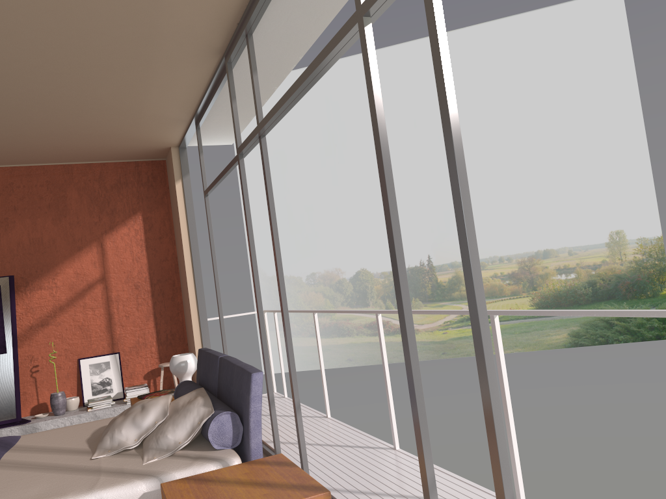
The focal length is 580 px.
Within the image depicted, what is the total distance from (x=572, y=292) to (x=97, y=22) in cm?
2059

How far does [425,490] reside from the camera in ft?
7.30

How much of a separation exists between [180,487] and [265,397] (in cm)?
444

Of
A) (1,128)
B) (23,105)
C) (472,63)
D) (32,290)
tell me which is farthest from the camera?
(472,63)

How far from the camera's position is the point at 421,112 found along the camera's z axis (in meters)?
22.9

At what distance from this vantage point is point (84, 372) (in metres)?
6.74

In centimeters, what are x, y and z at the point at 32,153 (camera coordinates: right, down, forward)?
(-329, -106, 633)

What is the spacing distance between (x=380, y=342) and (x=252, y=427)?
59.9 inches

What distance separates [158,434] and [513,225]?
20.4 meters

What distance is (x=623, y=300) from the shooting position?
68.0 feet

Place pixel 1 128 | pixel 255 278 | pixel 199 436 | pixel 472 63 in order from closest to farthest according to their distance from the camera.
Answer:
pixel 199 436 → pixel 255 278 → pixel 1 128 → pixel 472 63

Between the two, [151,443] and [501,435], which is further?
[151,443]

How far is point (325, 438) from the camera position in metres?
4.68

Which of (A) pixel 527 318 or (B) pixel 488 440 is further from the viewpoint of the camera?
(A) pixel 527 318

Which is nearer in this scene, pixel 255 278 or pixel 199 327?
pixel 255 278

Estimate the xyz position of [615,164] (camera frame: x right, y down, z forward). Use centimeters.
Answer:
(1021, -309, 2083)

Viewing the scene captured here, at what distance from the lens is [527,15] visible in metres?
21.8

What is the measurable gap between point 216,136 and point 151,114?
3.77 feet

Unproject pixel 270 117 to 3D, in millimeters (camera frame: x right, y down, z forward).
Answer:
(-384, -810, 3531)

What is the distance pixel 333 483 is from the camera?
3644 millimetres

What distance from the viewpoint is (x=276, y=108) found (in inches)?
134

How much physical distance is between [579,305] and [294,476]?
20928mm

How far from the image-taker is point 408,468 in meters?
3.72
